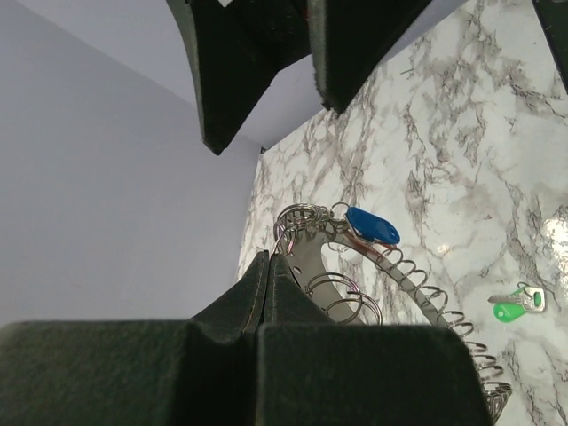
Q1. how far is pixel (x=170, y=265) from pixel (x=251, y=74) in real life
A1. 0.637 m.

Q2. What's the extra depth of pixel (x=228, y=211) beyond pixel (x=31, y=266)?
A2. 0.315 m.

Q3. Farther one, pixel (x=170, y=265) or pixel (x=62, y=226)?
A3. Pixel (x=170, y=265).

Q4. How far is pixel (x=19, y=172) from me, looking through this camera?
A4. 0.637 m.

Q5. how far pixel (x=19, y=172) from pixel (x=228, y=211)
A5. 0.451 m.

